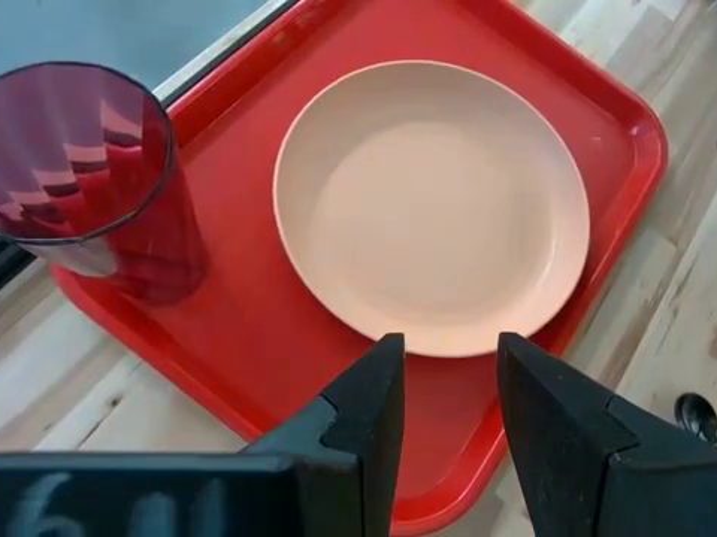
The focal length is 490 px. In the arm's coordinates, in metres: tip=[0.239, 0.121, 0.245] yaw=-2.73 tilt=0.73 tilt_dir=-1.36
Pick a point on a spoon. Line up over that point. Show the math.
Spoon: pixel (696, 416)
Where the gripper would land: (366, 426)
Error right in the image: about 0.257 m
Error up in the image: about 0.007 m
Image right, in the arm's axes = (cos(yaw), sin(yaw)) = (cos(-2.73), sin(-2.73)) = (-0.916, -0.400)
Image up, in the arm's axes = (-sin(yaw), cos(yaw)) = (0.400, -0.916)
Move = error right * image right + error up * image up = 0.257 * (-0.916, -0.400) + 0.007 * (0.400, -0.916) = (-0.233, -0.109) m
New position = tip + move = (0.239, 0.121) + (-0.233, -0.109) = (0.006, 0.012) m
Length of the move = sqrt((-0.233)^2 + (-0.109)^2) = 0.257 m
Lined up to begin with (within 0.02 m)? 0.257 >= 0.02, so no
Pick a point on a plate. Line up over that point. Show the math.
Plate: pixel (430, 203)
Where the gripper would land: (366, 426)
Error right in the image: about 0.047 m
Error up in the image: about 0.178 m
Image right, in the arm's axes = (cos(yaw), sin(yaw)) = (cos(-2.73), sin(-2.73)) = (-0.916, -0.400)
Image up, in the arm's axes = (-sin(yaw), cos(yaw)) = (0.400, -0.916)
Move = error right * image right + error up * image up = 0.047 * (-0.916, -0.400) + 0.178 * (0.400, -0.916) = (0.028, -0.182) m
New position = tip + move = (0.239, 0.121) + (0.028, -0.182) = (0.267, -0.061) m
Length of the move = sqrt(0.028^2 + (-0.182)^2) = 0.184 m
Lined up to begin with (within 0.02 m)? 0.184 >= 0.02, so no
